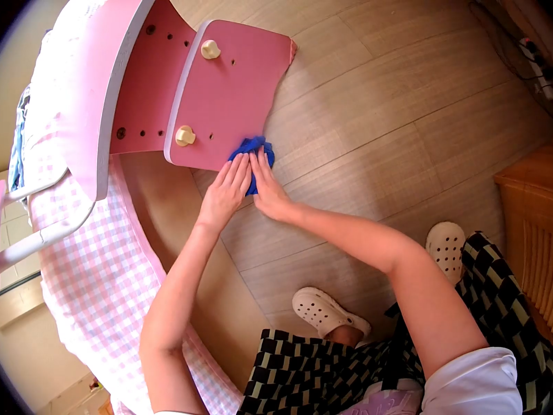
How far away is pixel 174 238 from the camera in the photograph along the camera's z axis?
0.486m

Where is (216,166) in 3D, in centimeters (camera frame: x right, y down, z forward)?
(-10.9, -7.3, 36.9)

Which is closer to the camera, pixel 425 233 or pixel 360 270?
pixel 425 233

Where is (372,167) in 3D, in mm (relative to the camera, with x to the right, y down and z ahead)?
(204, -86, 420)

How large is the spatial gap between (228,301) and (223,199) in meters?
0.334

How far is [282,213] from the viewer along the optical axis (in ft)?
1.321

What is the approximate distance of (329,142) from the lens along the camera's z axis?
44.3cm

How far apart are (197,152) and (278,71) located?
0.857 ft

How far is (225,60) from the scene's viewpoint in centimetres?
26.1

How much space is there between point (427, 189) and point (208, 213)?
44.8cm

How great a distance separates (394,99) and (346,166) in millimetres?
189

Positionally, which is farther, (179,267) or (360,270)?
(360,270)

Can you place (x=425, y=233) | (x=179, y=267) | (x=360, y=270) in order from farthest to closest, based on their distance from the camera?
(x=360, y=270)
(x=425, y=233)
(x=179, y=267)

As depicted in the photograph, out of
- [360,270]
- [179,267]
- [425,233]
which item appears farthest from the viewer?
[360,270]

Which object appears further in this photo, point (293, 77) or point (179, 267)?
point (293, 77)

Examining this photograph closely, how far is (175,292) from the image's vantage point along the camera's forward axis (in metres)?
0.288

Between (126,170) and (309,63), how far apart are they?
20.36 inches

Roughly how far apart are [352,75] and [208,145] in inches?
13.29

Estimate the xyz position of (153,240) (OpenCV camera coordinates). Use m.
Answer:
(-0.285, 0.076, 0.431)

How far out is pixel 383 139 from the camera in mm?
397

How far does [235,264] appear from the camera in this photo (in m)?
0.635

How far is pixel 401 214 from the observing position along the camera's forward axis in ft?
1.363

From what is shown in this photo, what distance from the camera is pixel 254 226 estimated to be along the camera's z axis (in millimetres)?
580
